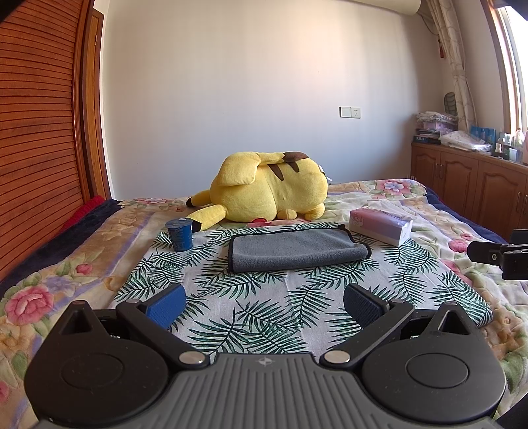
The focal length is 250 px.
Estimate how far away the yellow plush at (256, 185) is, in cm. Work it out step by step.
Real size ≈ 21.0 cm
Endpoints: (253, 152), (259, 218)
Size in the image = √((259 - 253)² + (218 - 152)²) = 66 px
Depth = focal length · real size / size in the image = 250 · 21.0 / 66 = 79.5 cm
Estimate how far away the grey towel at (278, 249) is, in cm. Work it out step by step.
Real size ≈ 27.6 cm
Endpoints: (228, 254), (360, 243)
Size in the image = √((360 - 228)² + (254 - 243)²) = 132 px
Depth = focal length · real size / size in the image = 250 · 27.6 / 132 = 52.3 cm
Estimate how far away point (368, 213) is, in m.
0.587
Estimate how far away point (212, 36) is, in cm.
132.6
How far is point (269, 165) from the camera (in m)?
0.775
